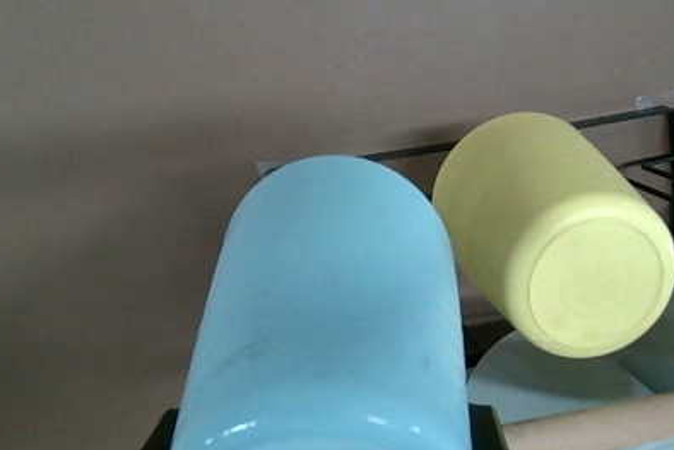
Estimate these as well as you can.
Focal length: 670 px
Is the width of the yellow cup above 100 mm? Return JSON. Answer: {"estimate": false}
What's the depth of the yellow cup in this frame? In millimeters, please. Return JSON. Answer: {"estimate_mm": 198}
